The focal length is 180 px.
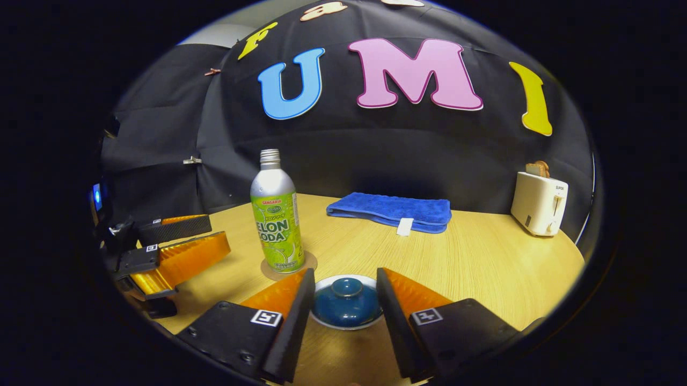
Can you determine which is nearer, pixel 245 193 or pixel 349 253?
pixel 349 253

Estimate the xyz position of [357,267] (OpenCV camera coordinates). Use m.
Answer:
(0.020, 0.129, 0.256)

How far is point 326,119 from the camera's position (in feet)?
1.768

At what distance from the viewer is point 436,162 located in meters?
0.447

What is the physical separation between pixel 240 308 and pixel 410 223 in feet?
1.287

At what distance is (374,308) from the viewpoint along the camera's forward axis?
104mm

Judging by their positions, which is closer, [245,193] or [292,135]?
[292,135]

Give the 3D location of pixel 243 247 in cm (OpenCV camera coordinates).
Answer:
(-21.0, 11.8, 29.7)

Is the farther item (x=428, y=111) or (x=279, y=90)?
(x=279, y=90)

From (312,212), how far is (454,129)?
1.699 ft

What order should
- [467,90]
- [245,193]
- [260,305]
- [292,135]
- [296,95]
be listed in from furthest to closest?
1. [245,193]
2. [292,135]
3. [296,95]
4. [467,90]
5. [260,305]

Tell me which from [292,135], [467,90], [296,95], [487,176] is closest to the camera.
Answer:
[467,90]

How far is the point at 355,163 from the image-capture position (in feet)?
1.879

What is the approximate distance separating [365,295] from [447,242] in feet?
0.899

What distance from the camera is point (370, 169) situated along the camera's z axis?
1.836 feet

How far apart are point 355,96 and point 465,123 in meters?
0.345

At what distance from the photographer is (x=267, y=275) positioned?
0.216 m

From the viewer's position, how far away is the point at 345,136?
541 mm

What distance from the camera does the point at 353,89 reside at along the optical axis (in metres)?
0.444

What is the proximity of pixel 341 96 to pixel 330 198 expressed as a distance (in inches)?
17.39

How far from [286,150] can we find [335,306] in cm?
70.1

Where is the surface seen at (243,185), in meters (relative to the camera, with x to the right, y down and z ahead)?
(-0.618, -0.082, 0.910)

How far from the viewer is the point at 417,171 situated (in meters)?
0.488
